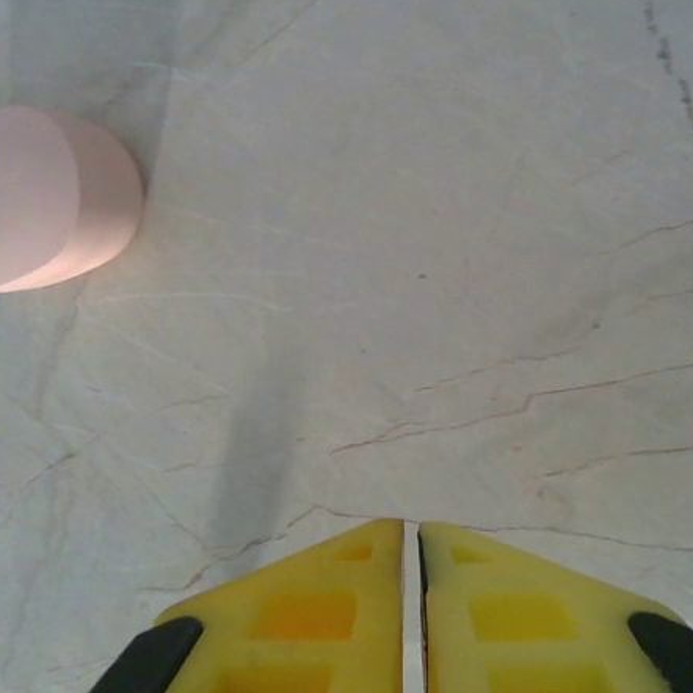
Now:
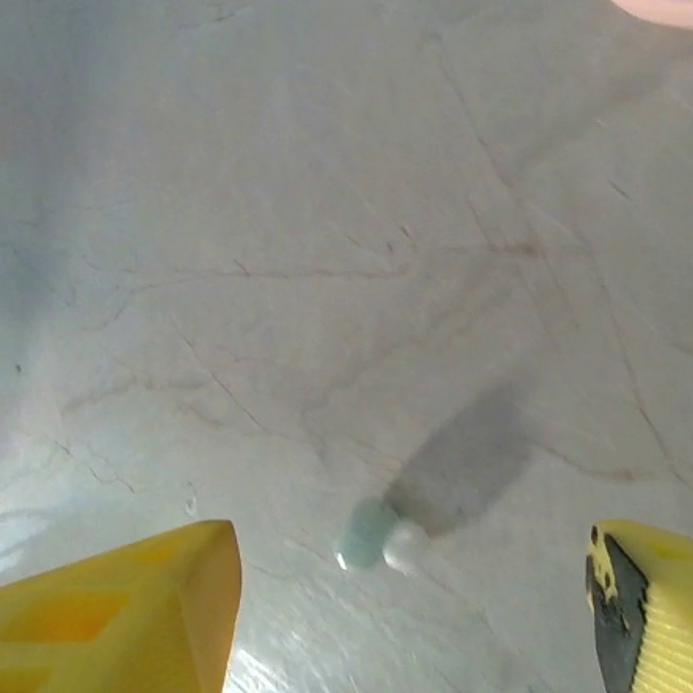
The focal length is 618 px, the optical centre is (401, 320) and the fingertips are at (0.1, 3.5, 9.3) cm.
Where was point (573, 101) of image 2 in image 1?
[43, 347]
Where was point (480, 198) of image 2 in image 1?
[28, 436]
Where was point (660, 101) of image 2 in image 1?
[83, 324]
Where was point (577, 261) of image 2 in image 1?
[97, 447]
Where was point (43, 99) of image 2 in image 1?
out of view
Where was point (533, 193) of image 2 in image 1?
[53, 417]
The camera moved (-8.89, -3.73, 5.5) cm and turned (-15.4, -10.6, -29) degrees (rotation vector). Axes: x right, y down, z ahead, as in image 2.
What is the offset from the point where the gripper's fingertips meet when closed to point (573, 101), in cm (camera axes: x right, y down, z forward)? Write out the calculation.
In image 1: (43, 347)
Lens distortion: small
Without the rotation = (43, 347) rotated by (15.4, 10.6, 29) degrees = (234, 42)
Shift in x = 234 - 573 = -339 px
Pixels from centre = 234 - 401 = -167 px
Depth = (focal length * move right - pixels from centre * move ahead) / shift = (618 * (-8.89) - (-167) * 5.5) / (-339) = (-5494.02 - (-918.5)) / (-339) = -4575.52 / (-339) = 13.5 cm
Right of the camera = (x - centre x) * depth / focal length = (573 - 401) * 13.5 / 618 = 3.8 cm
Down from the camera = (y - centre y) * depth / focal length = (101 - 320) * 13.5 / 618 = -4.8 cm
From the fingertips = (right, down, depth) - fingertips = (3.8, -4.8, 13.5) - (0.1, 3.5, 9.3) = (3.7, -8.3, 4.2) cm
Between the fingers? no
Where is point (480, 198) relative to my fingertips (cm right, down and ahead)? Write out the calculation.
In image 1: (28, 436)
Lens distortion: small
Without the rotation = (28, 436) rotated by (15.4, 10.6, 29) degrees = (191, 117)
Shift in x = 191 - 480 = -289 px
Pixels from centre = 191 - 401 = -210 px
Depth = (focal length * move right - pixels from centre * move ahead) / shift = (618 * (-8.89) - (-210) * 5.5) / (-289) = (-5494.02 - (-1155)) / (-289) = -4339.02 / (-289) = 15.0 cm
Right of the camera = (x - centre x) * depth / focal length = (480 - 401) * 15.0 / 618 = 1.9 cm
Down from the camera = (y - centre y) * depth / focal length = (198 - 320) * 15.0 / 618 = -3.0 cm
From the fingertips = (right, down, depth) - fingertips = (1.9, -3.0, 15.0) - (0.1, 3.5, 9.3) = (1.8, -6.5, 5.7) cm
Between the fingers? no
